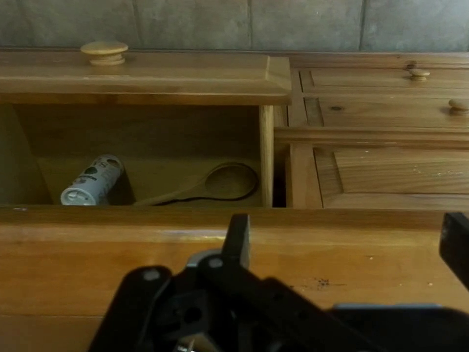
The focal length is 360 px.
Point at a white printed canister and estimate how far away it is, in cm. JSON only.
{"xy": [93, 182], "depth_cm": 44.2}
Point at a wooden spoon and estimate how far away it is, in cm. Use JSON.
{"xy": [230, 182], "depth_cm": 51.5}
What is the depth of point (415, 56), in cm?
97.1
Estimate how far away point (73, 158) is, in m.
0.50
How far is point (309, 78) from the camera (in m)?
0.82
